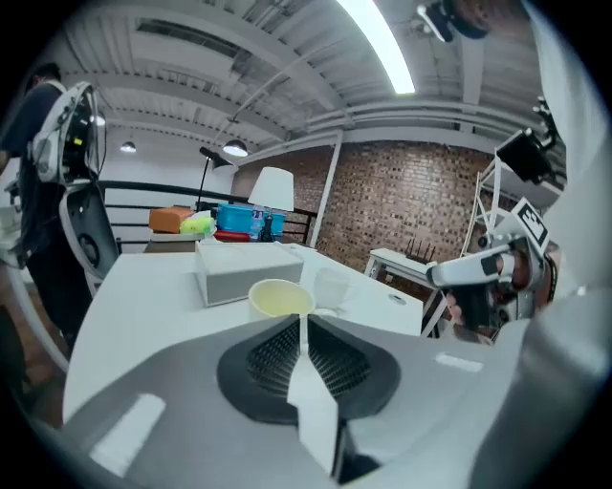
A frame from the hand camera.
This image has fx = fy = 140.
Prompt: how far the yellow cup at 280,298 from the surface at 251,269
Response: 0.09 metres

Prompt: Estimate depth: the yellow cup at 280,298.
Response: 0.22 metres

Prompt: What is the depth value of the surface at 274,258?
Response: 0.35 metres

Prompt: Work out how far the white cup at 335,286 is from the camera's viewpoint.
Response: 0.28 metres

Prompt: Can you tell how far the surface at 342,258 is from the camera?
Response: 2.36 metres

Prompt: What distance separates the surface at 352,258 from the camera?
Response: 2.24 metres

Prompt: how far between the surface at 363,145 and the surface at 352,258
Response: 1.88 metres

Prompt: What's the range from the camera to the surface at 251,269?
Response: 0.27 metres

